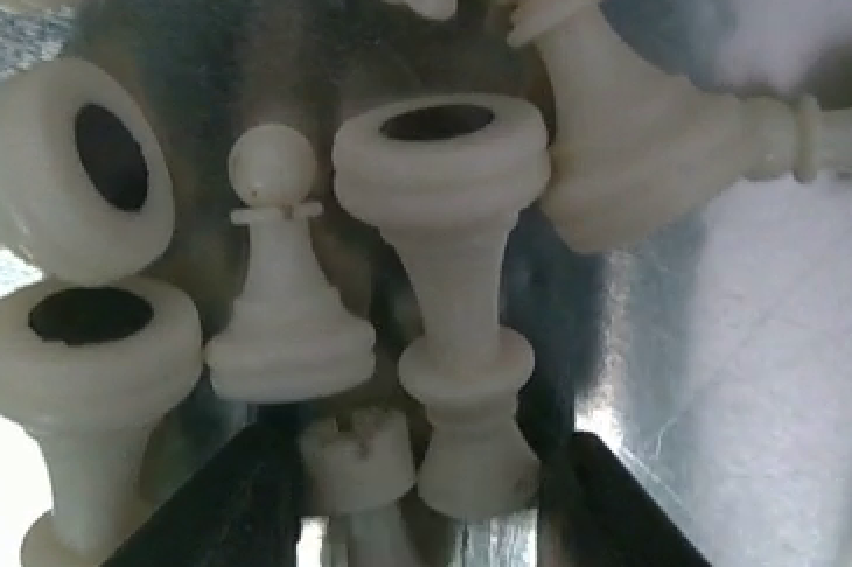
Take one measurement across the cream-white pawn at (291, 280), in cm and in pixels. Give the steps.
True size: about 2.4 cm
Opposite edges: (291, 127), (291, 400)
Size in pixels = 400 - 127 = 273 px
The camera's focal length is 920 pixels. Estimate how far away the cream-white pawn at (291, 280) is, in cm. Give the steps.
Depth = focal length * true size / size in pixels = 920 * 2.4 / 273 = 8.1 cm
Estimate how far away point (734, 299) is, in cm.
9.6
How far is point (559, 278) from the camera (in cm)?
9.4
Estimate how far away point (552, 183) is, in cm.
7.9
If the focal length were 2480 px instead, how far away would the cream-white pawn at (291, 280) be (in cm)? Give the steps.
Depth = focal length * true size / size in pixels = 2480 * 2.4 / 273 = 21.8 cm
